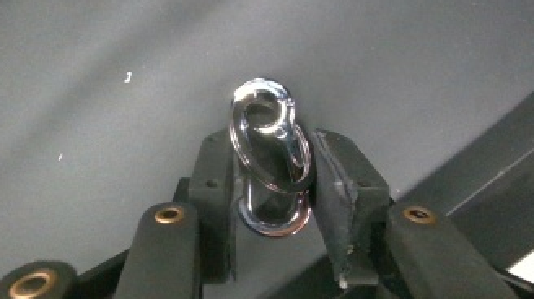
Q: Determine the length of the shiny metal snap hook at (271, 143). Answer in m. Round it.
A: 0.05 m.
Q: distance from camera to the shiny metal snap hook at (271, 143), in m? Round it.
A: 0.09 m.
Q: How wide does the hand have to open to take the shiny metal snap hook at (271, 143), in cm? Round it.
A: 2 cm.
